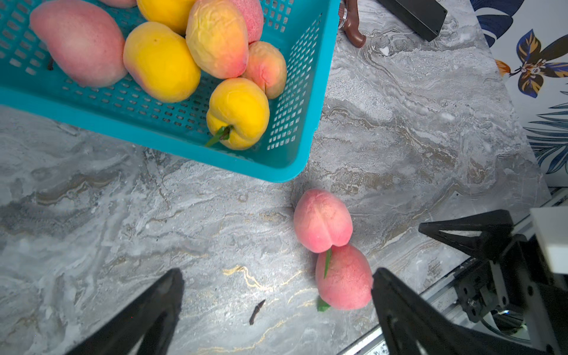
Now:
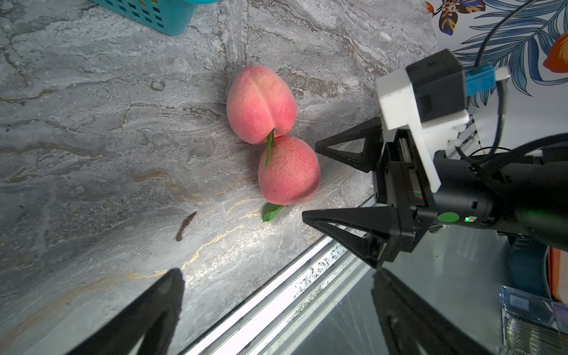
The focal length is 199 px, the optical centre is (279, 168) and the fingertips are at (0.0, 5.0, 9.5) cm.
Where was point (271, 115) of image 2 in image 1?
[331, 239]
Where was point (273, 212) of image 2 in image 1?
[327, 307]
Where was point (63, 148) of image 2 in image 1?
[184, 251]
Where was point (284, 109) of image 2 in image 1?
[342, 235]
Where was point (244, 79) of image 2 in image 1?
[309, 206]
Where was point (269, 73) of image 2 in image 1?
[331, 203]
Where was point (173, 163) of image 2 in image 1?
[250, 259]
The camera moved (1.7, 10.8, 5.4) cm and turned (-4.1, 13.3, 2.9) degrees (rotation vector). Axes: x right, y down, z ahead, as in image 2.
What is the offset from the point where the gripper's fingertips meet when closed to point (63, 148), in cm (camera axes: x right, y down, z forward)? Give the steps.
Match in image 1: (184, 251)
Lens distortion: small, but non-square pixels can throw off triangulation
Estimated depth ~ 17.7 cm
Right of the camera ~ -19.3 cm
Down from the camera ~ -1.6 cm
Offset = (right, down, depth) - fingertips = (-19.3, -1.6, 17.7) - (0.0, 5.0, 9.5) = (-19.3, -6.6, 8.2) cm
If I closed now, would that point be between the fingertips? no
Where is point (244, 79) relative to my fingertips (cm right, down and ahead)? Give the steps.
Match in image 1: (309, 206)
Lens distortion: small
Corrected for the turn = (309, 206) rotated by (4.1, -13.3, -2.9) degrees = (264, 191)
Parallax in y = 191 - 79 = 112 px
Pixels from centre = 191 - 168 = 23 px
Depth = (focal length * move down - pixels from centre * move ahead) / parallax = (199 * 10.8 - 23 * 5.4) / 112 = (2149.2 - 124.2) / 112 = 2025 / 112 = 18.1 cm
Right of the camera ~ -3.2 cm
Down from the camera ~ -7.6 cm
Offset = (right, down, depth) - fingertips = (-3.2, -7.6, 18.1) - (0.0, 5.0, 9.5) = (-3.2, -12.6, 8.6) cm
If I closed now, would that point be between the fingertips? no
